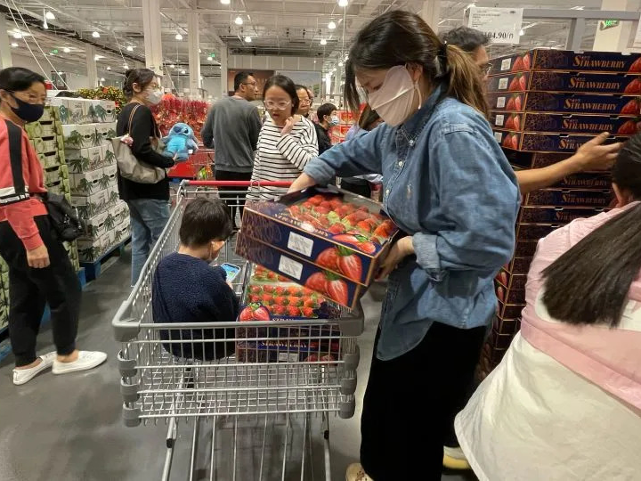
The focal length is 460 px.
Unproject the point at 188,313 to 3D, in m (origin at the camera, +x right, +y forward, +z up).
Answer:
(-0.46, 1.59, -0.26)

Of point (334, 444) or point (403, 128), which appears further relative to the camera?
point (334, 444)

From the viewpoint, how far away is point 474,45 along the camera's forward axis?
2040 mm

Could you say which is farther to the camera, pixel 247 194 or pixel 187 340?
pixel 247 194

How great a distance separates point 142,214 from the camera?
12.0 ft

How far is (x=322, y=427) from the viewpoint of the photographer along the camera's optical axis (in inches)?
96.6

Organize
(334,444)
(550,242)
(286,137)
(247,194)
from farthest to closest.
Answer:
(286,137)
(334,444)
(247,194)
(550,242)

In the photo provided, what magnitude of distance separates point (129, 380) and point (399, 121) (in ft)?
3.64

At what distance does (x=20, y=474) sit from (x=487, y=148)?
8.17 ft

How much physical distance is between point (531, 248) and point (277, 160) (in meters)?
1.72

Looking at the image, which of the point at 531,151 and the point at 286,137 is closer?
the point at 531,151

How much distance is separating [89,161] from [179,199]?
260 centimetres

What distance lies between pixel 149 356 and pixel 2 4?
13.3m

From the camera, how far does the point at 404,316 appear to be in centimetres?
134

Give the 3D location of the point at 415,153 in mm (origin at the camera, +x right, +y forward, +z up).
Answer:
(254, 1246, 234)

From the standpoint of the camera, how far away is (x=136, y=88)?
3.50 m

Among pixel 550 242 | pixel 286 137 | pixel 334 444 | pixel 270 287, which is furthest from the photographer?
pixel 286 137

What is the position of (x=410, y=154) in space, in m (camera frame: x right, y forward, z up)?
(0.25, 1.30, 0.24)

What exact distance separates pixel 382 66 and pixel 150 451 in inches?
84.6

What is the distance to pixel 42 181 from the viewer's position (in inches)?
106

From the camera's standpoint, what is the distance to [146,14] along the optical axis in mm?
10904

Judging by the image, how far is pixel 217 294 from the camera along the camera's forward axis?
164 cm

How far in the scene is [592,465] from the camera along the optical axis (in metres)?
0.93
